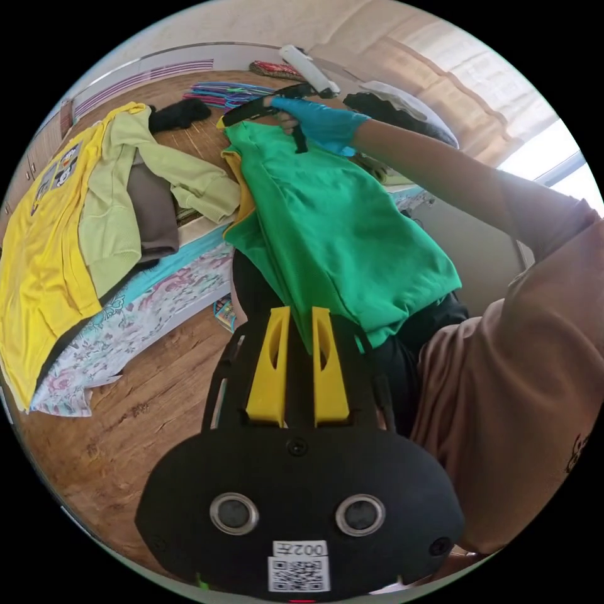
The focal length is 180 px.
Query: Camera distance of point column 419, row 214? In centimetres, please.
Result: 138.0 cm
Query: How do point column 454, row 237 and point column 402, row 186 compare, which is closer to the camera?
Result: Point column 402, row 186
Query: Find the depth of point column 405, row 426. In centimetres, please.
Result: 18.5 cm
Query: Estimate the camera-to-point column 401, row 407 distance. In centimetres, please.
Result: 19.6 cm
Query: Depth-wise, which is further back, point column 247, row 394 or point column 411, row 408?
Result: Point column 411, row 408
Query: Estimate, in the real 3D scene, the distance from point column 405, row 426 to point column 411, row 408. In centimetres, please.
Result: 2.7 cm
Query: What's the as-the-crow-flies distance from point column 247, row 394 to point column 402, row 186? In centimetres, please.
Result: 95.3 cm
